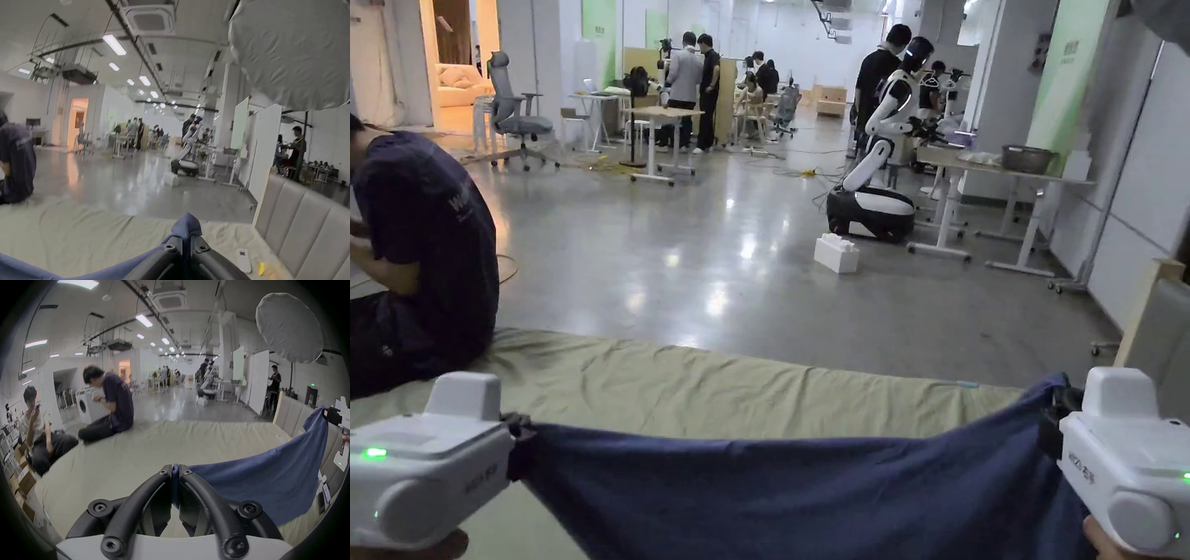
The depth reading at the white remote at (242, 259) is 1.7 ft.
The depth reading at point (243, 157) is 11.0 ft.
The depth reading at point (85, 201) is 6.2 ft.
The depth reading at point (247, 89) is 18.2 ft.
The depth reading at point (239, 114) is 13.2 ft.
